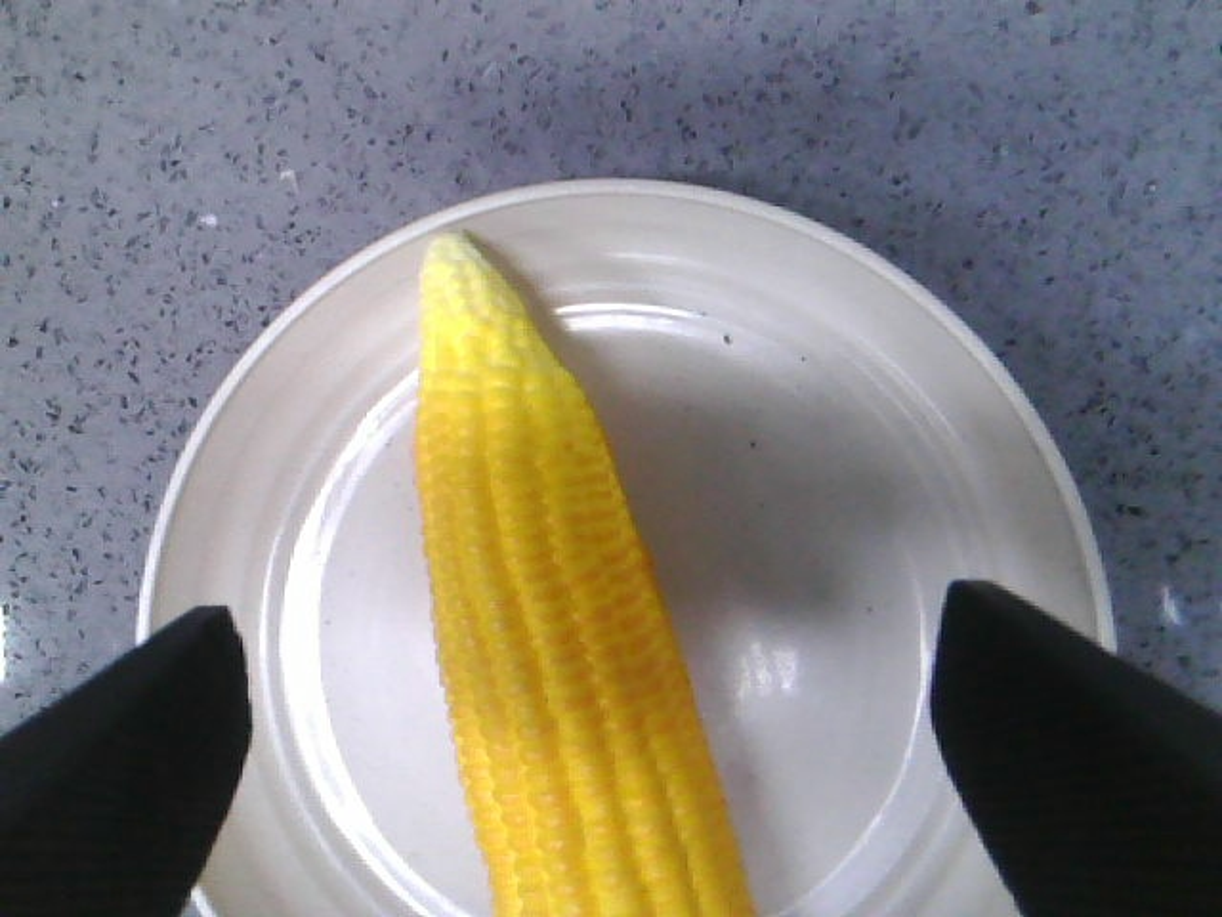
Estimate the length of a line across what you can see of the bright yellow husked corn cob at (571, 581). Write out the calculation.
Physical span: about 4.2 cm
Edge pixels: (433, 618), (647, 562)
Span in pixels = sqrt((647 - 433)^2 + (618 - 562)^2) = 221 px
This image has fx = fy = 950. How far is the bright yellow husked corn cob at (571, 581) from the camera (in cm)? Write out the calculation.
Distance = focal length * physical span / span in pixels = 950 * 4.2 / 221 = 18.1 cm
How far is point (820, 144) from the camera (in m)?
0.218
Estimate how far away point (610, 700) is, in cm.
16.7
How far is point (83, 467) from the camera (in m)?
0.236
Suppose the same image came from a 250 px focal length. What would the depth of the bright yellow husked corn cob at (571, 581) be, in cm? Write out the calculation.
Distance = focal length * physical span / span in pixels = 250 * 4.2 / 221 = 4.8 cm
